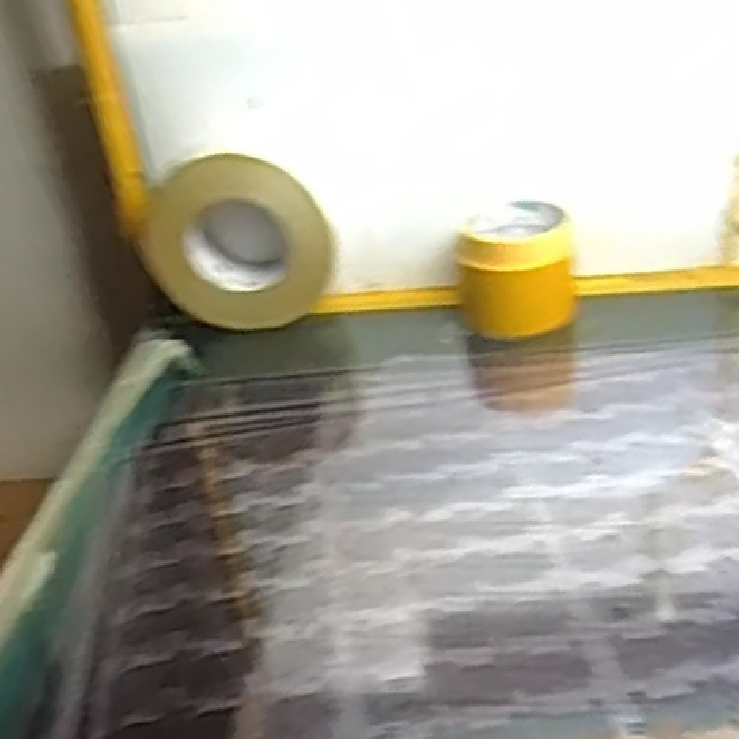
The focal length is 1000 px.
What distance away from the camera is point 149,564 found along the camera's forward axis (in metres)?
0.570

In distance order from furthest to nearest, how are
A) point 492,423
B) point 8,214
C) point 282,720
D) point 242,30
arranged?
1. point 242,30
2. point 8,214
3. point 492,423
4. point 282,720

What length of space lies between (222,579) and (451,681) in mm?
150

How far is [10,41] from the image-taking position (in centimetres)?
87.5

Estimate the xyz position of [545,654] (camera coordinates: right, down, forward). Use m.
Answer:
(0.084, 0.137, 0.470)

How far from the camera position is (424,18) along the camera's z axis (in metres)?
1.269

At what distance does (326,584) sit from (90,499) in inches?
7.45

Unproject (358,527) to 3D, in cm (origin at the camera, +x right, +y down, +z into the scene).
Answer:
(-0.6, 9.2, 57.5)

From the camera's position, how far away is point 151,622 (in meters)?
0.527

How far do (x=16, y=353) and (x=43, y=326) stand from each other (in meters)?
0.042

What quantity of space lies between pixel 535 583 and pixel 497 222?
0.391m

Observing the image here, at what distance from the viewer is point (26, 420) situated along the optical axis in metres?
1.046

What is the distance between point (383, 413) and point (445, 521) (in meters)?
0.138

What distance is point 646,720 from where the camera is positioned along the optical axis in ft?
1.407

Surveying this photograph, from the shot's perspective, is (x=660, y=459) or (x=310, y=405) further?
(x=310, y=405)

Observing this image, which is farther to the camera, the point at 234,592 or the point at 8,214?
the point at 8,214

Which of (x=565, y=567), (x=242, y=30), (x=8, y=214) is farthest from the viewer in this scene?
(x=242, y=30)

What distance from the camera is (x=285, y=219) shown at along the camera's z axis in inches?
30.72

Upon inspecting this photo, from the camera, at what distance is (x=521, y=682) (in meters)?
0.457

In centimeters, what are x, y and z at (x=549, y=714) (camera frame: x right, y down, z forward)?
(8.1, 15.6, 44.0)

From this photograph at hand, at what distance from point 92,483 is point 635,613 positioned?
35.8 centimetres

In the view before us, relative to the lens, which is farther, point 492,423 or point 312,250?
point 312,250

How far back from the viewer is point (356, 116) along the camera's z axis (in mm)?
1352
